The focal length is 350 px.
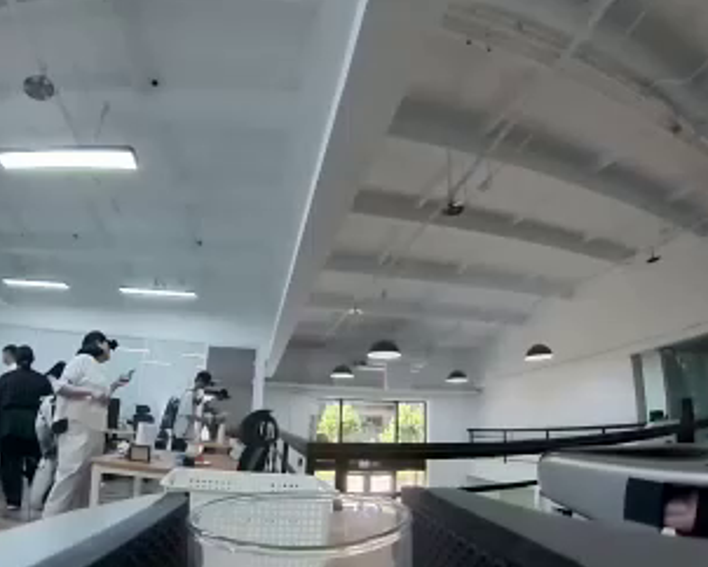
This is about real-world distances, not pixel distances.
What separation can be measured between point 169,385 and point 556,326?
7505 millimetres

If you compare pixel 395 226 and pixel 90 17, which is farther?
pixel 395 226

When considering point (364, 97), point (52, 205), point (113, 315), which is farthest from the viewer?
point (113, 315)

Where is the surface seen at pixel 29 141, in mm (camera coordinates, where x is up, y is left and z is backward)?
(1608, 3271, -2683)

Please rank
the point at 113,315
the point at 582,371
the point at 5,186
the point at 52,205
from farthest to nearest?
the point at 582,371, the point at 113,315, the point at 52,205, the point at 5,186

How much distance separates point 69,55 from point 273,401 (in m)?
5.832

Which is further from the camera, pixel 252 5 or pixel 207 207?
pixel 207 207

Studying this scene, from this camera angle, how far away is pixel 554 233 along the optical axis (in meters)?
5.199

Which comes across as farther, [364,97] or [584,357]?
[584,357]

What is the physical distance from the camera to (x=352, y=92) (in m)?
1.155

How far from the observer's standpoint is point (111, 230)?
4.459 m

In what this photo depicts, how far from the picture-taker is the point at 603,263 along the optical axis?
5.989 metres

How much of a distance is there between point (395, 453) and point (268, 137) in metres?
2.944

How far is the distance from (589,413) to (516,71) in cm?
618.7

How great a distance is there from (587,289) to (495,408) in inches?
127.40

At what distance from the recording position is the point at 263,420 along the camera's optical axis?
4.865 feet

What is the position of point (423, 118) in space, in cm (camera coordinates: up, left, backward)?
(149.0, -64.5, -313.2)

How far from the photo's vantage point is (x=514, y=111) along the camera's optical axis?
9.553ft

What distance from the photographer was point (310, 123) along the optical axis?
10.251 feet

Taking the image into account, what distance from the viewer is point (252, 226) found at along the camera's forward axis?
464.9cm

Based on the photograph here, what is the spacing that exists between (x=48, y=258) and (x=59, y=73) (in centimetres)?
431.4

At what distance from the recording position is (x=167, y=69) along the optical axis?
238.6 centimetres

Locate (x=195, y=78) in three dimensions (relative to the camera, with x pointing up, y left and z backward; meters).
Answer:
(1.708, 1.217, -2.530)
